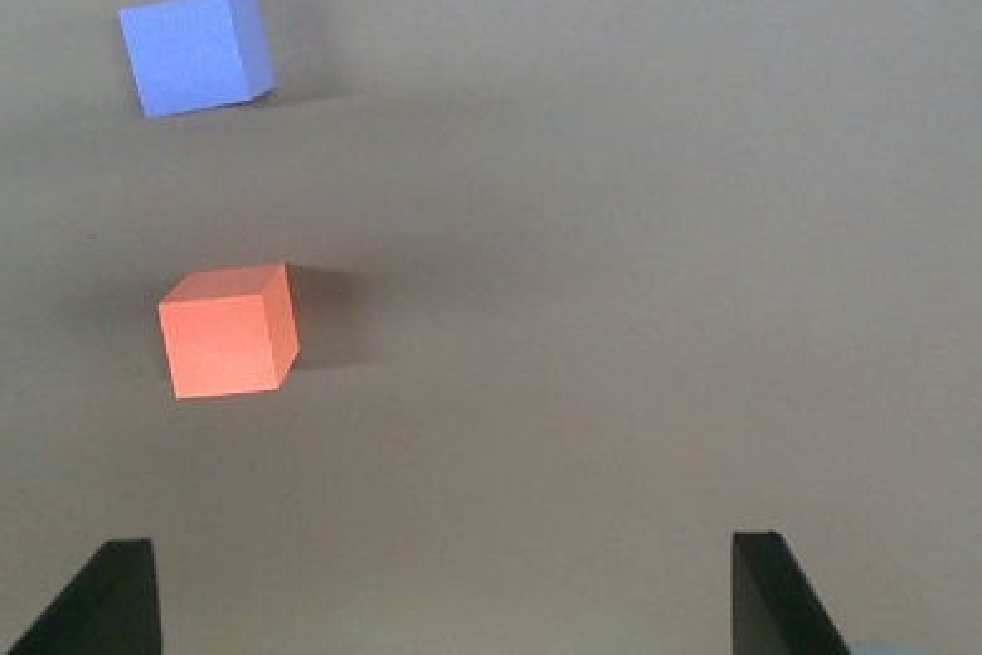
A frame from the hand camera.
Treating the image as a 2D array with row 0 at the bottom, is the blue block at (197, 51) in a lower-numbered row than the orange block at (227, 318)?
no
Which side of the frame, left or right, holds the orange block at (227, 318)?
left
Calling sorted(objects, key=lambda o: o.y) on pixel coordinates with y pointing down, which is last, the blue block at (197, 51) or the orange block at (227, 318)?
the orange block
